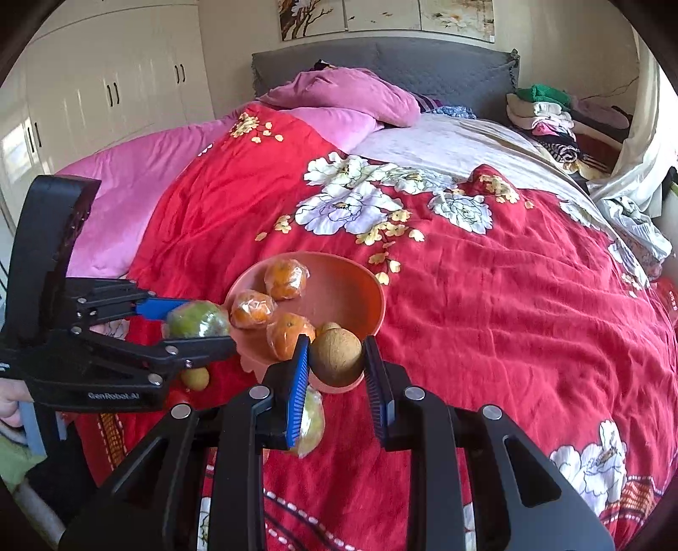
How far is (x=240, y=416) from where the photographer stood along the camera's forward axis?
0.218 ft

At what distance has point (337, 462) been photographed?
0.478ft

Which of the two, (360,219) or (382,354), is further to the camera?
(360,219)

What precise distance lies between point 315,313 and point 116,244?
35.0 centimetres

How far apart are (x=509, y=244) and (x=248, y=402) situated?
1.170 ft

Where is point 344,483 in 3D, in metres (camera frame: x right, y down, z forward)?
(0.006, 0.136, 0.134)

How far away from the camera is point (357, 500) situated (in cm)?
12.3

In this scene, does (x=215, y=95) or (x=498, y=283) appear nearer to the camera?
(x=498, y=283)

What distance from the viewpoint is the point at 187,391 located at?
18.5cm

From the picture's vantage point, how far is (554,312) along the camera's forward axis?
191 mm

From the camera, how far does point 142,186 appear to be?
13.29 inches

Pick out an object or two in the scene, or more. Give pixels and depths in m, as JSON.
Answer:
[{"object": "small brown round fruit", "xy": [337, 356], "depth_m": 0.105}, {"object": "red flowered bedspread", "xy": [509, 296], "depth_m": 0.226}]

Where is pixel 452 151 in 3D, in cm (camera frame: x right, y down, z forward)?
(35.1, -38.3, 65.7)

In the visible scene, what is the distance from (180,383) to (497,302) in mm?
308

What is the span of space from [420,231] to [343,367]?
0.791ft

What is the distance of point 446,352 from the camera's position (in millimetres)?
197

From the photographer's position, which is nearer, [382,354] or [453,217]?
[382,354]

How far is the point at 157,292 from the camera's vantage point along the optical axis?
27.1 centimetres
